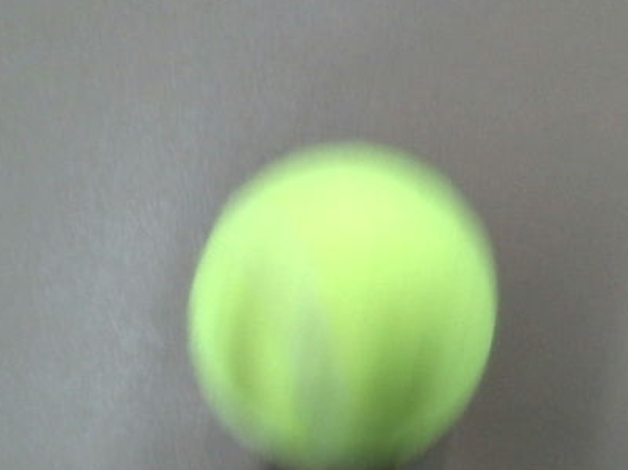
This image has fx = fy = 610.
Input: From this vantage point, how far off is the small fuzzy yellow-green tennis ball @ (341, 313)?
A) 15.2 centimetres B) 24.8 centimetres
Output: A
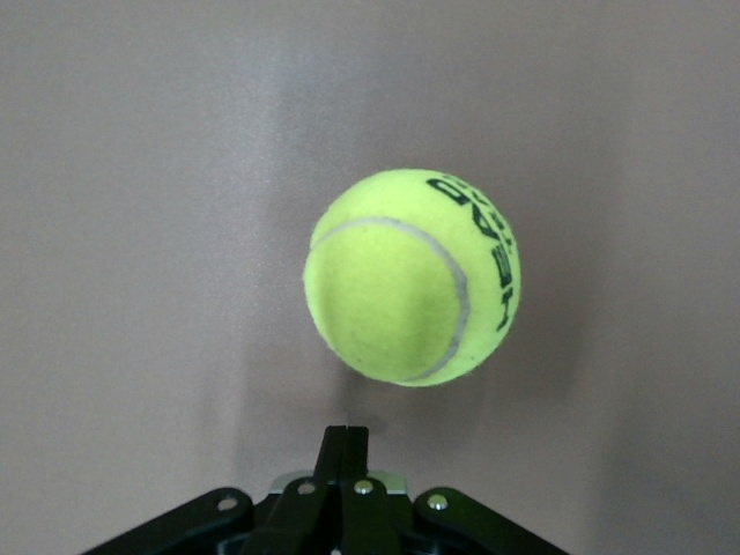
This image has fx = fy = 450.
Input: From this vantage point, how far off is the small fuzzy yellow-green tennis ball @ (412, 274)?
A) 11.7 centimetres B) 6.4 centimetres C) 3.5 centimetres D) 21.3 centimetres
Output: A
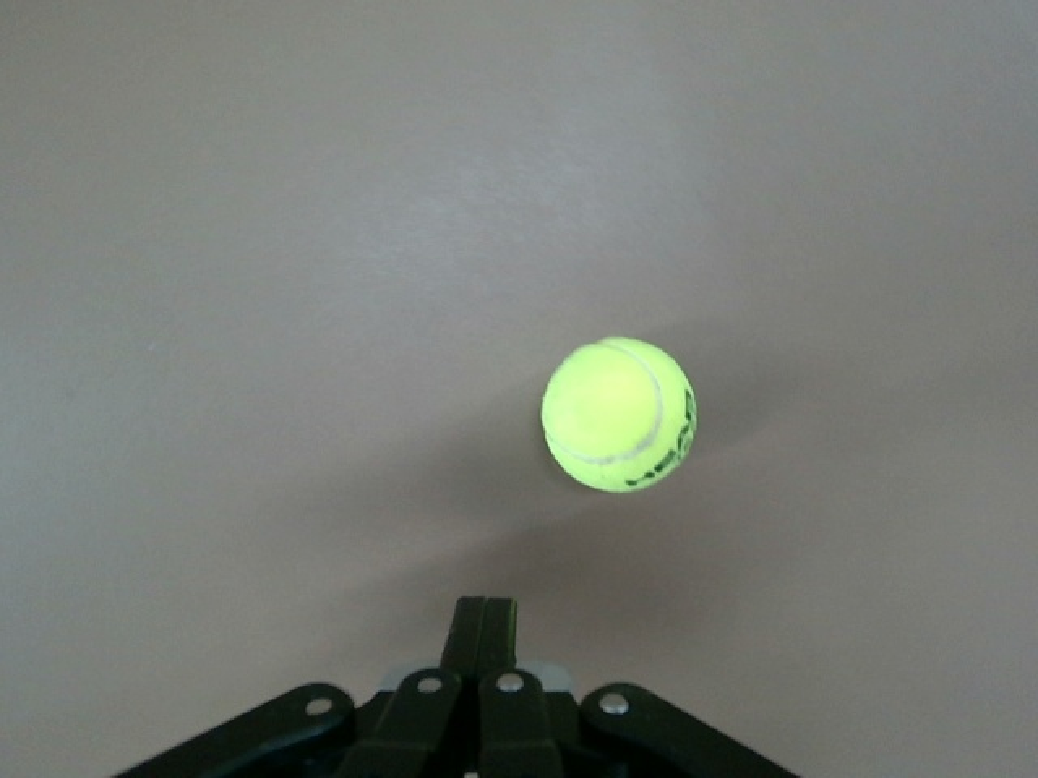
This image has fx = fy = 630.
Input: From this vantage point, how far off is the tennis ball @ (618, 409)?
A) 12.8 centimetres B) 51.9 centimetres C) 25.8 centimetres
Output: C
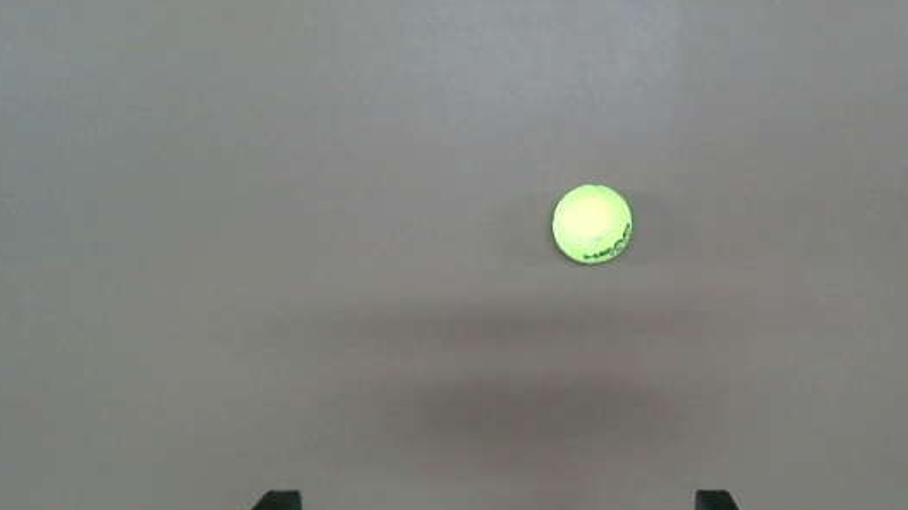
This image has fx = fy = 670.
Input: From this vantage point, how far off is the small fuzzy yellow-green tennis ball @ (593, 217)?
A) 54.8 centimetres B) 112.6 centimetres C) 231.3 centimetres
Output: A
